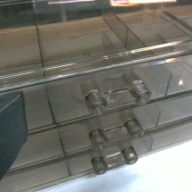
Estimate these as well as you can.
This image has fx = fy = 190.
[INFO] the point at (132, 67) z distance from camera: 10.4 centimeters
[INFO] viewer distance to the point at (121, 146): 15.1 centimeters
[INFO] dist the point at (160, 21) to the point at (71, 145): 17.3 centimeters
